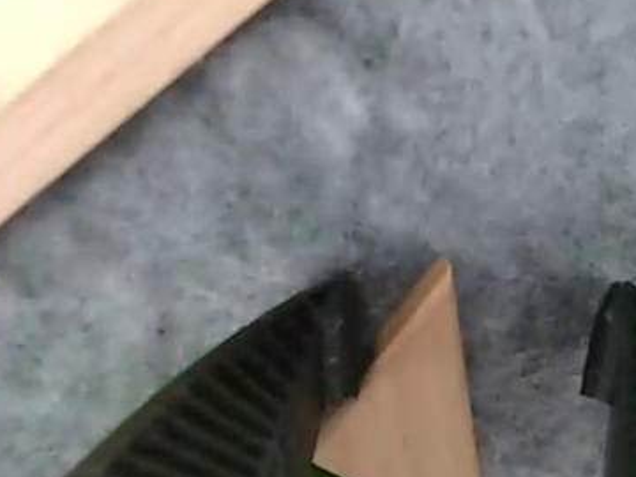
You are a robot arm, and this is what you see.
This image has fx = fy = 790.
Estimate the camera's range to the tan triangle @ <405, 416>. Use mm.
123

Give the depth of point <536, 22> relative to the camera. Use mm.
108

Point <265, 295> to the tan triangle @ <405, 416>, how far (mm)?
28

Point <22, 181> — depth (mm)?
106

